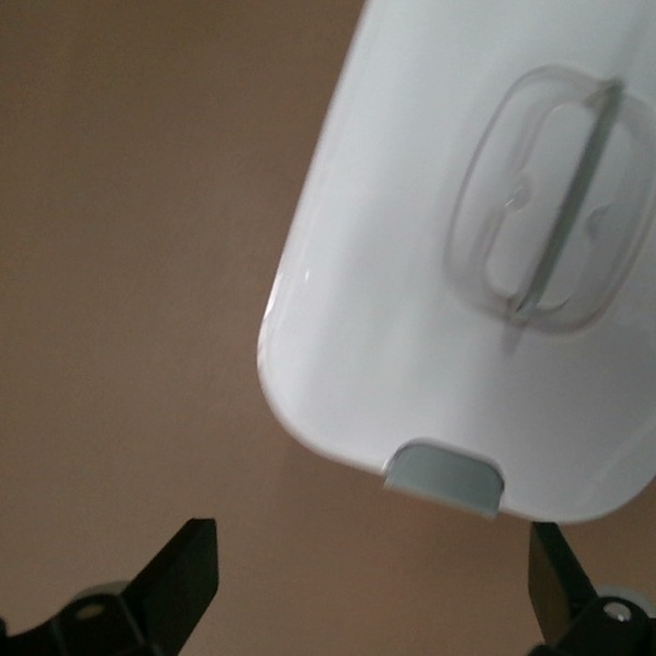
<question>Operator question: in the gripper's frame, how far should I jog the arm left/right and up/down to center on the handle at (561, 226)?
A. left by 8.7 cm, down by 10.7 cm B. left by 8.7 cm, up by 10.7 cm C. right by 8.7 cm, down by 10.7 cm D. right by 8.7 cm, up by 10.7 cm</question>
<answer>D. right by 8.7 cm, up by 10.7 cm</answer>
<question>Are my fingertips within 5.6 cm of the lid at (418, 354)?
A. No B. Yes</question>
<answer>A. No</answer>
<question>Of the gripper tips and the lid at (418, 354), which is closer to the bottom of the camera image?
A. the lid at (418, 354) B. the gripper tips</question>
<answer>B. the gripper tips</answer>
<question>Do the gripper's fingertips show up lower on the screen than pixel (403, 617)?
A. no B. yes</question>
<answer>A. no</answer>
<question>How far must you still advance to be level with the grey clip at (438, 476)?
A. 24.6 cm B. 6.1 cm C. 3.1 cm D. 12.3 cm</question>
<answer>D. 12.3 cm</answer>
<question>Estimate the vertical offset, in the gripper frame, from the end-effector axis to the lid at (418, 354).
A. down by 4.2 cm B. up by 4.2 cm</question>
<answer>B. up by 4.2 cm</answer>
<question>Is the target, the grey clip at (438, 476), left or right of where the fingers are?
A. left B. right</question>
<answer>B. right</answer>
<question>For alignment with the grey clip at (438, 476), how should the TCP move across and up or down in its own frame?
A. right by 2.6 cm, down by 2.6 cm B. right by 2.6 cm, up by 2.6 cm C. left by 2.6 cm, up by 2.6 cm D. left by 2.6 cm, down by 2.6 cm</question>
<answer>A. right by 2.6 cm, down by 2.6 cm</answer>
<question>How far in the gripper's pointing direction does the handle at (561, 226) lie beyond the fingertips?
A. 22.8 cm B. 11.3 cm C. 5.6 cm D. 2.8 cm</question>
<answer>B. 11.3 cm</answer>
